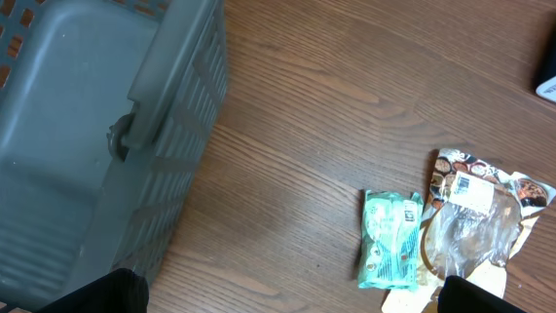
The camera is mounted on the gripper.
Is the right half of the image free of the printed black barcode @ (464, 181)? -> No.
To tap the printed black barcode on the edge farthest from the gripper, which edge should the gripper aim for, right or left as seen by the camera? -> Right.
